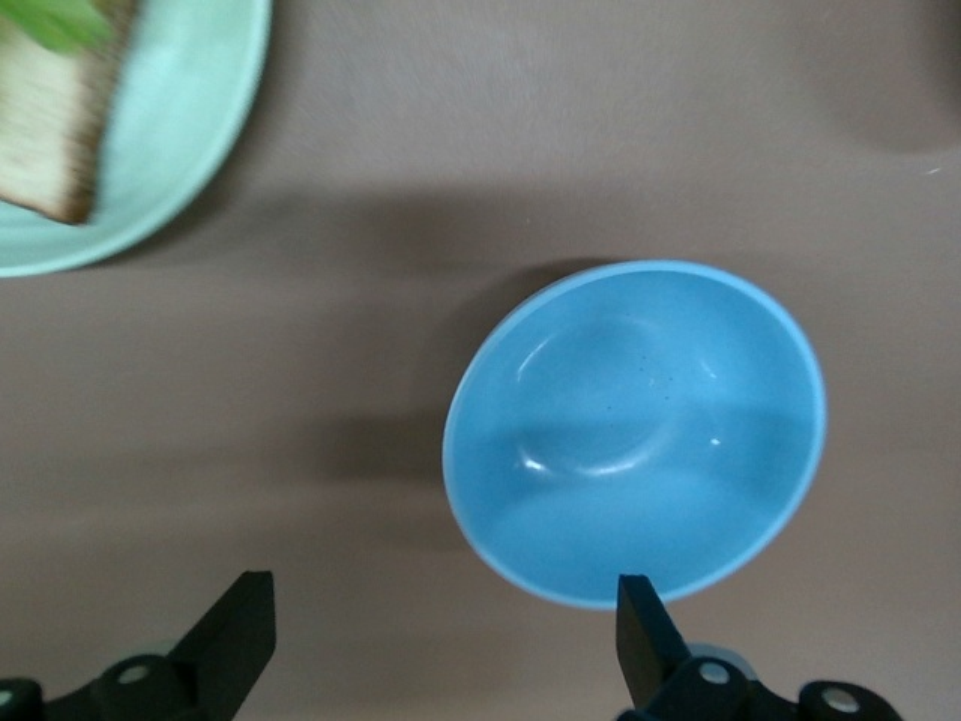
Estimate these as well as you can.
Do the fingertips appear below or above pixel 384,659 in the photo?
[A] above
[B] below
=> A
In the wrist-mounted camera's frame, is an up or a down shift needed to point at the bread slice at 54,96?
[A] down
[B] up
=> B
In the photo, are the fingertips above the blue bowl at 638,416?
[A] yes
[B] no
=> B
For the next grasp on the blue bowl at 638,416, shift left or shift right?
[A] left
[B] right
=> B
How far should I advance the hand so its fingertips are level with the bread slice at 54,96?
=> 2.6 centimetres
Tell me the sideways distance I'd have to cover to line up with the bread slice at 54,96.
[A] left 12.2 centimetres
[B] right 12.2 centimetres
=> A
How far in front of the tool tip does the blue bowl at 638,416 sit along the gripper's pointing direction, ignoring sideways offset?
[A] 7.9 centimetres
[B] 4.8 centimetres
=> A
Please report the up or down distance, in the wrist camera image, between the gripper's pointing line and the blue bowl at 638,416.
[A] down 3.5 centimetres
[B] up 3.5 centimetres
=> B
